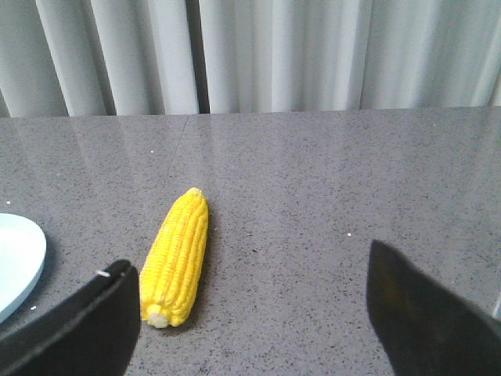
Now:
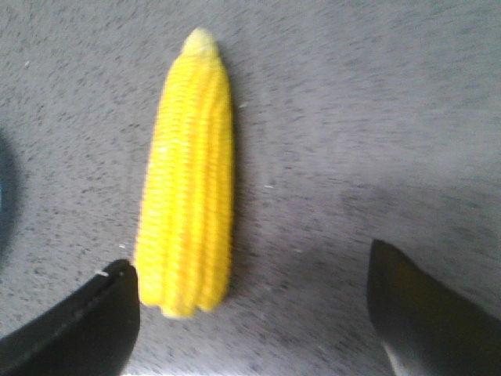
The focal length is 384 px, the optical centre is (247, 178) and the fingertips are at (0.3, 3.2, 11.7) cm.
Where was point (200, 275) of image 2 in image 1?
[178, 286]
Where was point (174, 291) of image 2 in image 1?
[161, 290]
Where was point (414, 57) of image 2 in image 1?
[317, 211]
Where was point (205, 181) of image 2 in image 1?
[189, 244]
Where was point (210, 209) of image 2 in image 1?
[189, 258]
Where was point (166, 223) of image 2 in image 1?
[161, 258]
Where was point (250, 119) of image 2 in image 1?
[218, 235]
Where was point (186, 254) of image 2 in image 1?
[172, 272]
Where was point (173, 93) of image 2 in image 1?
[177, 207]
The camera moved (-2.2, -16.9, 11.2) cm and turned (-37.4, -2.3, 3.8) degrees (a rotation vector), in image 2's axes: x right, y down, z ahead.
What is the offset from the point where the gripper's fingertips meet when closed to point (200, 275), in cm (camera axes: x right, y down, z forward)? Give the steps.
In image 1: (178, 286)
Lens distortion: small
Corrected for the turn = (178, 286) rotated by (37.4, 2.3, -3.8) degrees = (191, 30)
Shift in y = 30 - 275 = -245 px
Pixels from centre = 30 - 178 = -148 px
Depth = (focal length * move down - pixels from centre * move ahead) / shift = (384 * (-16.9) - (-148) * 11.2) / (-245) = (-6489.6 - (-1657.6)) / (-245) = -4832 / (-245) = 19.7 cm
Right of the camera = (x - centre x) * depth / focal length = (200 - 247) * 19.7 / 384 = -2.4 cm
Down from the camera = (y - centre y) * depth / focal length = (275 - 178) * 19.7 / 384 = 5.0 cm
From the fingertips = (right, down, depth) - fingertips = (-2.4, 5.0, 19.7) - (0.3, 3.2, 11.7) = (-2.7, 1.8, 8.0) cm
Between the fingers? no
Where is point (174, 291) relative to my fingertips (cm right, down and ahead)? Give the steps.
In image 1: (161, 290)
Lens distortion: small
Corrected for the turn = (161, 290) rotated by (37.4, 2.3, -3.8) degrees = (175, 35)
Shift in y = 35 - 291 = -256 px
Pixels from centre = 35 - 178 = -143 px
Depth = (focal length * move down - pixels from centre * move ahead) / shift = (384 * (-16.9) - (-143) * 11.2) / (-256) = (-6489.6 - (-1601.6)) / (-256) = -4888 / (-256) = 19.1 cm
Right of the camera = (x - centre x) * depth / focal length = (174 - 247) * 19.1 / 384 = -3.6 cm
Down from the camera = (y - centre y) * depth / focal length = (291 - 178) * 19.1 / 384 = 5.6 cm
From the fingertips = (right, down, depth) - fingertips = (-3.6, 5.6, 19.1) - (0.3, 3.2, 11.7) = (-3.9, 2.4, 7.4) cm
Between the fingers? no
